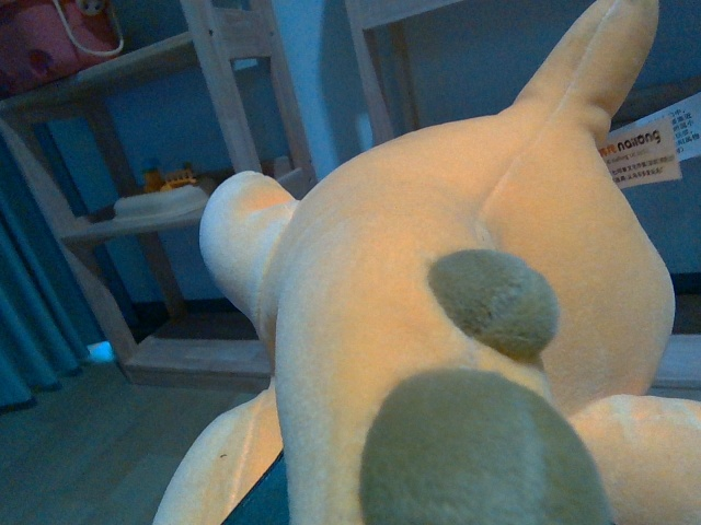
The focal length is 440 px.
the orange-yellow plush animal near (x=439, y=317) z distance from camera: 6.6 cm
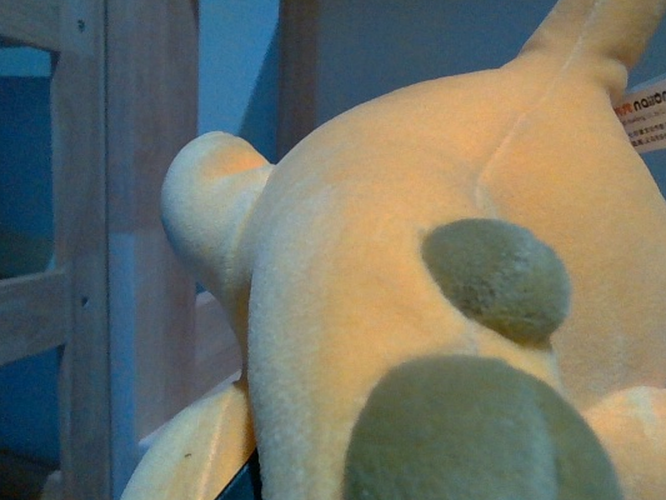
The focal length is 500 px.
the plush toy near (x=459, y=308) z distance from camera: 6.7 cm
